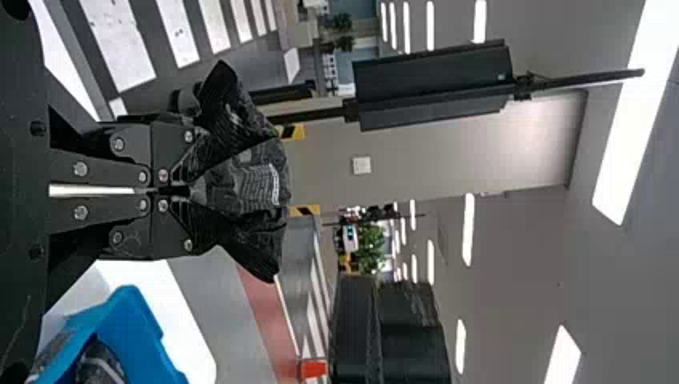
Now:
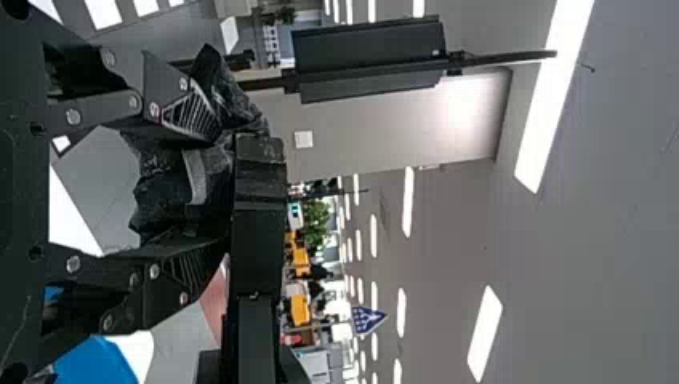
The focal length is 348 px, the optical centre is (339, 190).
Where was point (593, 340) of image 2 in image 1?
out of view
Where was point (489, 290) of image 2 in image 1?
[563, 331]
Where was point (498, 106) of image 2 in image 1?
[572, 129]
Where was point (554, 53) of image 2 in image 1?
[640, 72]
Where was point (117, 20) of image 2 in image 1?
[195, 58]
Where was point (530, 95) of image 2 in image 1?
[610, 117]
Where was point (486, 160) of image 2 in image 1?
[558, 187]
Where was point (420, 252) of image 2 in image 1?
[481, 281]
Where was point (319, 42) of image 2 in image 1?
[380, 71]
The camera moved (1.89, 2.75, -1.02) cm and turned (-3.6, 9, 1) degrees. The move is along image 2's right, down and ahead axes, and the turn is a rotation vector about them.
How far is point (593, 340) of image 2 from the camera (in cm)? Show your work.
Same point in image 1: out of view, so can't triangulate
Depth by eye ≈ 199.1 cm
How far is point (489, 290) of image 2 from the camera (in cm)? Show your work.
Same point in image 1: (563, 331)
Lens distortion: small
Corrected for the turn = (563, 331) rotated by (3.6, -9, -1) degrees = (490, 293)
Disparity in y = 293 - 290 = 3 px, too small to triangulate
Depth by eye ≈ 302.7 cm
